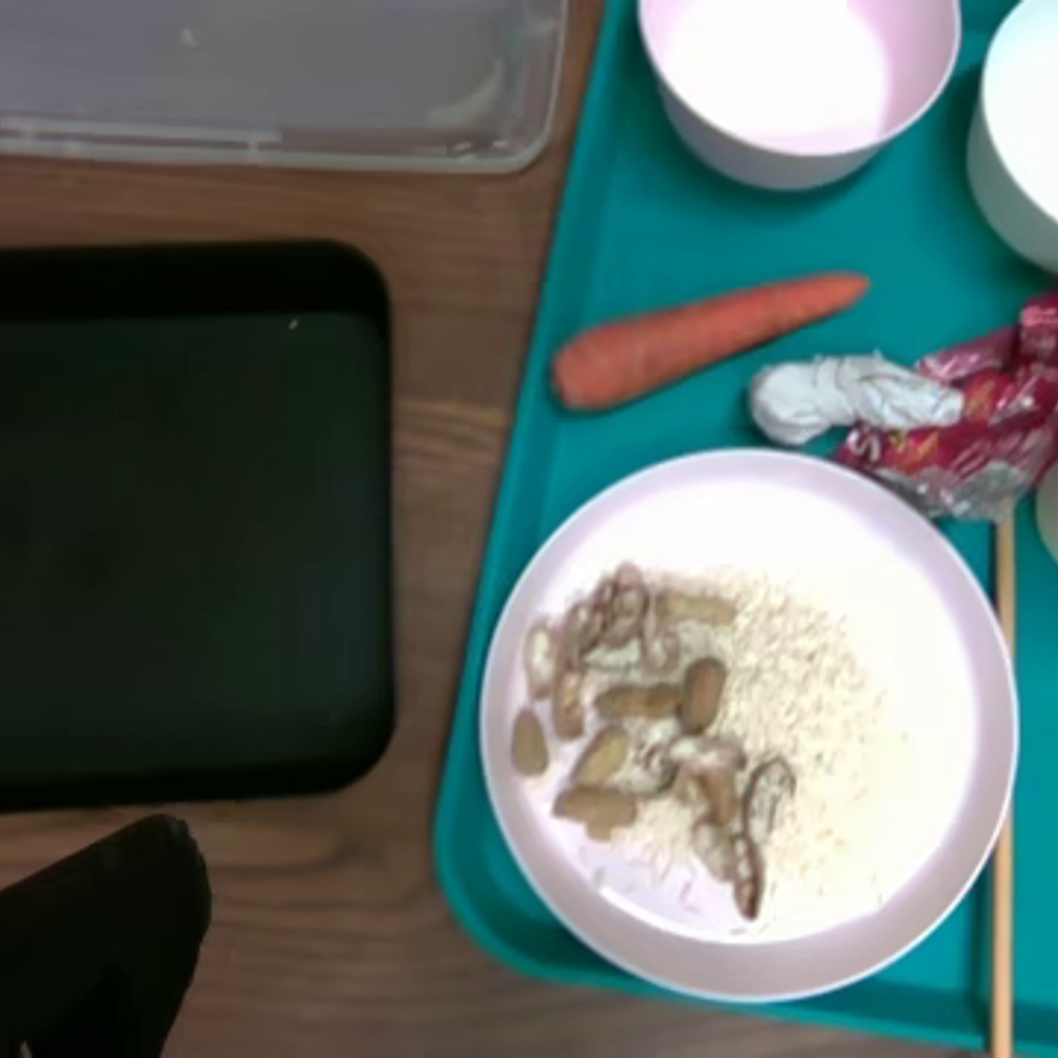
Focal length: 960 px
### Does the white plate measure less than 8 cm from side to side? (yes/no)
no

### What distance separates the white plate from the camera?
34.8 cm, roughly.

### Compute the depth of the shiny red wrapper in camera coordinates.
35.6 cm from the camera.

